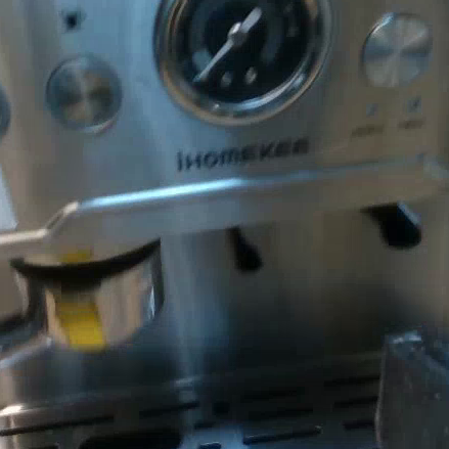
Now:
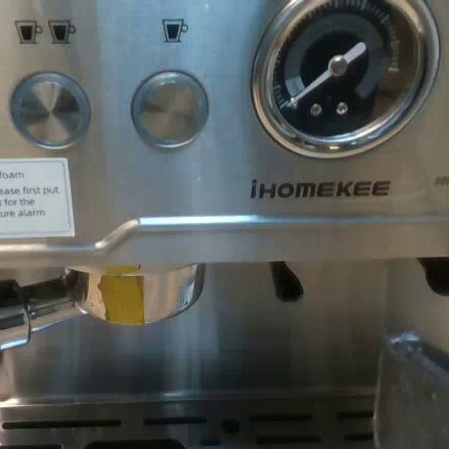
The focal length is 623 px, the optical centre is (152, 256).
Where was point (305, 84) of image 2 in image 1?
[211, 55]
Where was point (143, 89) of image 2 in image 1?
[55, 78]
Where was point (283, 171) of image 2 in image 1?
[205, 140]
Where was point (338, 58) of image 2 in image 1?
[236, 27]
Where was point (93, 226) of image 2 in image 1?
[33, 215]
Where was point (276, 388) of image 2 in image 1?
[265, 365]
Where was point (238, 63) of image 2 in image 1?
[141, 42]
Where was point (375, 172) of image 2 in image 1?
[293, 131]
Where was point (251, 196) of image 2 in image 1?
[178, 169]
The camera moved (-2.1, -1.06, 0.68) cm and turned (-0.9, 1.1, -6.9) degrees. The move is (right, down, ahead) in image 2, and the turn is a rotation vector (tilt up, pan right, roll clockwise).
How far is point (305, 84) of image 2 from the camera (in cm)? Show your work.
Same point in image 1: (211, 55)
Lens distortion: small
With the camera's turn undone = (211, 55) rotated by (0.9, -1.1, 6.9) degrees = (224, 52)
Disparity in x = 224 − 305 = -81 px
Pixels from centre = 224 − 152 = 72 px
Depth = (focal length × move right − pixels from centre × move ahead) / disparity = (623 × (-2.1) − 72 × 0.68) / (-81) = (-1308.3 − 48.96) / (-81) = -1357.26 / (-81) = 16.8 cm
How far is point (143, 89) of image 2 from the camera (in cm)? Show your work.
Same point in image 1: (55, 78)
Lens distortion: small
With the camera's turn undone = (55, 78) rotated by (0.9, -1.1, 6.9) degrees = (65, 56)
Disparity in x = 65 − 143 = -78 px
Pixels from centre = 65 − 152 = -87 px
Depth = (focal length × move right − pixels from centre × move ahead) / disparity = (623 × (-2.1) − (-87) × 0.68) / (-78) = (-1308.3 − (-59.16)) / (-78) = -1249.14 / (-78) = 16.0 cm
